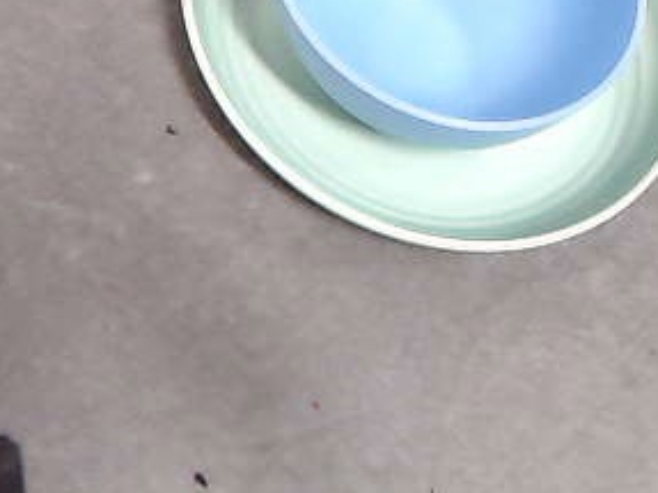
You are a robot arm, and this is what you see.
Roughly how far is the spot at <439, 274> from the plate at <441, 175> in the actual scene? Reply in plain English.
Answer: Approximately 0.037 meters.
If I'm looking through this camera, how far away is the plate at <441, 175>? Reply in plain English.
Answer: Its depth is about 0.380 meters.
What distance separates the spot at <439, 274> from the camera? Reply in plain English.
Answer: Depth: 0.373 meters.
